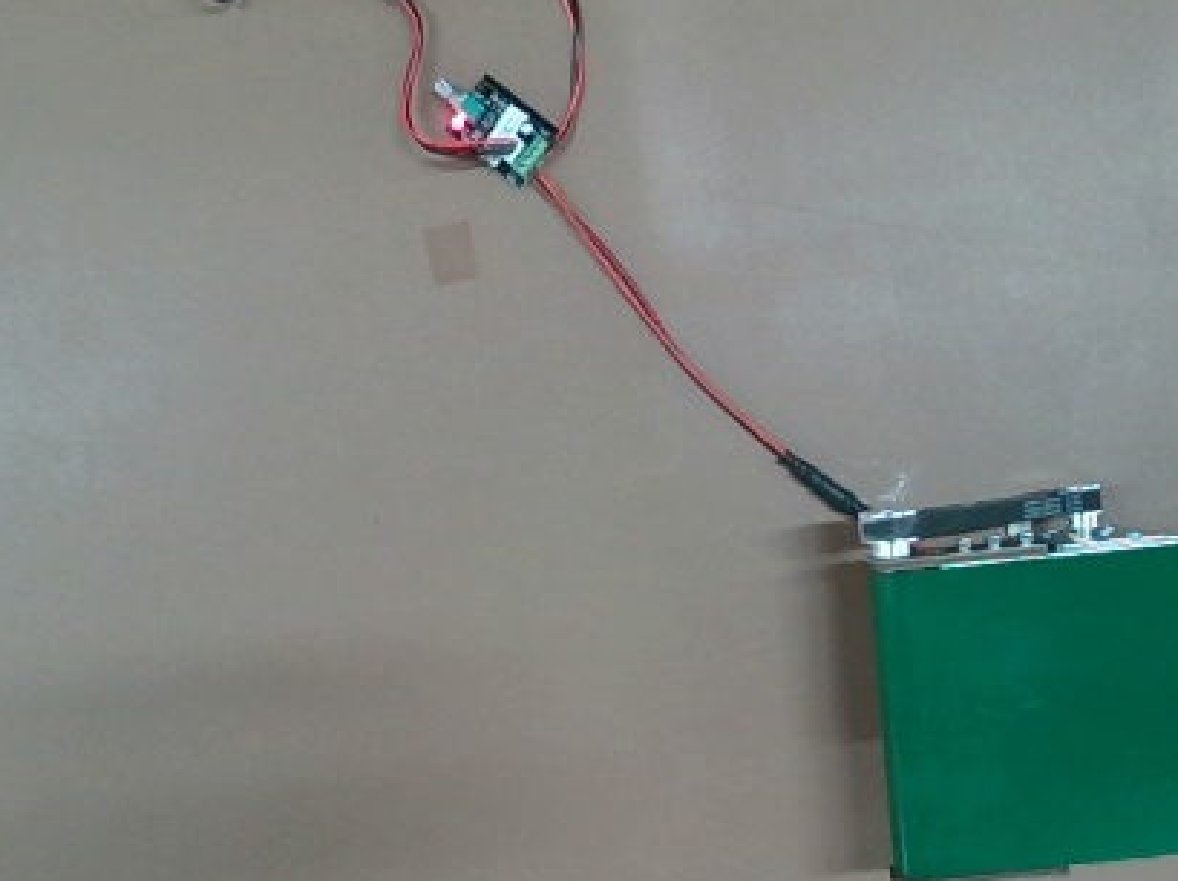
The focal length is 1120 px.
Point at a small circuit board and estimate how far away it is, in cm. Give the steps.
Location: (488, 113)
Edges: (441, 78), (540, 162)
Span in the image = sqrt((540 - 441)^2 + (162 - 78)^2) = 130 px
Actual span: about 6.7 cm
Distance from the camera = focal length * actual span / span in the image = 1120 * 6.7 / 130 = 57.7 cm
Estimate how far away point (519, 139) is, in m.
0.559
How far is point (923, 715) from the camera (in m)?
0.521
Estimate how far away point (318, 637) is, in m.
0.597
